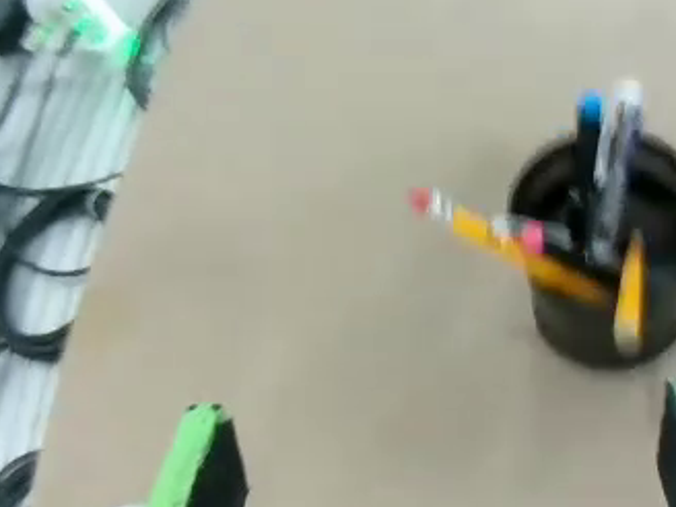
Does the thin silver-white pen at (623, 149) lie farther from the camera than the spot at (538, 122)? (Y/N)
N
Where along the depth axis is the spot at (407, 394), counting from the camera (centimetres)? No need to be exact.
~38 cm
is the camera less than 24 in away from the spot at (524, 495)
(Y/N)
Y
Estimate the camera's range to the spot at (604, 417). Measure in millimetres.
~341 mm
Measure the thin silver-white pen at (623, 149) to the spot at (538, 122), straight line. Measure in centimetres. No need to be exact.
~15 cm
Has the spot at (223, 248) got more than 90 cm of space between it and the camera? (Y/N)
N
